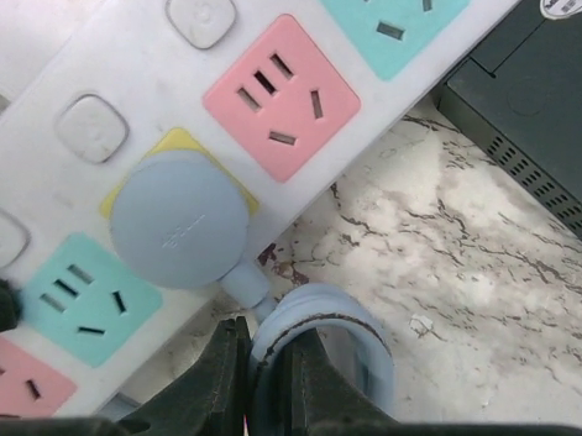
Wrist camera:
Input: Which of the light-blue round plug or the socket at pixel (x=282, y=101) survives longer if the picture is cropped upward from its bottom?
Output: The socket.
Input: For someone standing opposite the camera and facing it, is the light-blue round plug to their right or left of the socket?
Output: Right.
Input: If paper is unrolled rightward across the image from beyond both, which of the socket or the light-blue round plug vanishes under it second?
Output: The socket.
Input: Which is safer from a crop that removes the top part of the photo, the socket or the light-blue round plug?
Output: The light-blue round plug.
